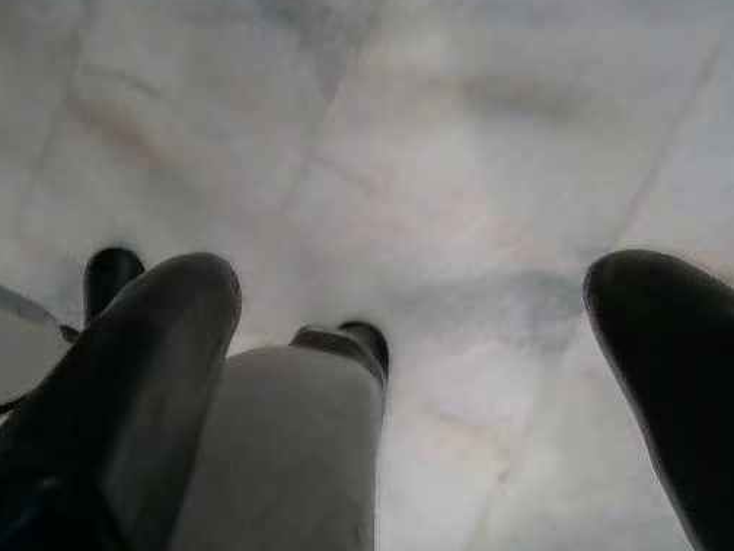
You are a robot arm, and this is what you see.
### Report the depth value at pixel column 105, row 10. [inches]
It's roughly 22.4in from the lens.

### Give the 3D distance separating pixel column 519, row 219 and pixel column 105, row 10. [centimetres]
I'd say 45.1cm.

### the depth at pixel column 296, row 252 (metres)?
0.580m from the camera.

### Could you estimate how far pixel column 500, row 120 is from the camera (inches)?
I'd say 21.7in.

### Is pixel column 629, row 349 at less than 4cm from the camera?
no

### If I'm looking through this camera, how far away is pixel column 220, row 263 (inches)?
4.0in or so.

